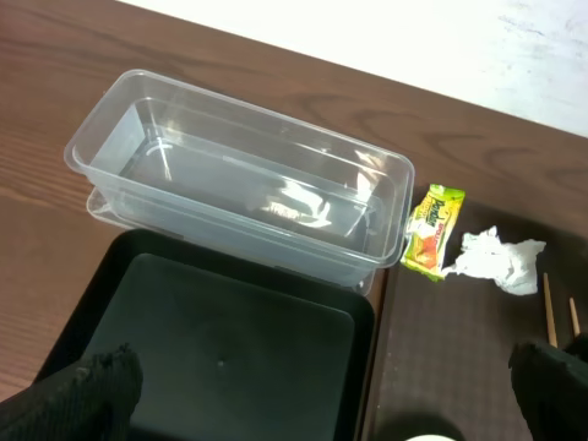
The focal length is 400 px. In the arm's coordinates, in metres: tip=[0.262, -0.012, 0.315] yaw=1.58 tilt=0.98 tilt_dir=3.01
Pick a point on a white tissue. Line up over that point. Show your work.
White tissue: at (496, 261)
Spot straight below the gripper: (246, 421)
Gap right in the image ≈ 0.278 m
Gap up in the image ≈ 0.178 m
Image right, in the arm's axes = (cos(yaw), sin(yaw)) = (cos(1.58), sin(1.58)) = (-0.009, 1.000)
Image up, in the arm's axes = (-sin(yaw), cos(yaw)) = (-1.000, -0.009)
Move = gap right × image right + gap up × image up = 0.278 × (-0.009, 1.000) + 0.178 × (-1.000, -0.009) = (-0.181, 0.276) m
New position = tip + move = (0.262, -0.012) + (-0.181, 0.276) = (0.081, 0.264) m
Distance to move = √((-0.181)² + 0.276²) = 0.330 m
Lined up to begin with (within 0.02 m)? 0.330 ≥ 0.02, so no
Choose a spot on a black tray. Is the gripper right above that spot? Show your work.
Black tray: at (249, 336)
Spot straight below the gripper: (246, 421)
Gap right in the image ≈ -0.005 m
Gap up in the image ≈ 0.078 m
Image right, in the arm's axes = (cos(yaw), sin(yaw)) = (cos(1.58), sin(1.58)) = (-0.009, 1.000)
Image up, in the arm's axes = (-sin(yaw), cos(yaw)) = (-1.000, -0.009)
Move = gap right × image right + gap up × image up = -0.005 × (-0.009, 1.000) + 0.078 × (-1.000, -0.009) = (-0.078, -0.006) m
New position = tip + move = (0.262, -0.012) + (-0.078, -0.006) = (0.184, -0.018) m
Distance to move = √((-0.078)² + (-0.006)²) = 0.078 m
Lined up (within 0.02 m)? 0.078 ≥ 0.02, so no
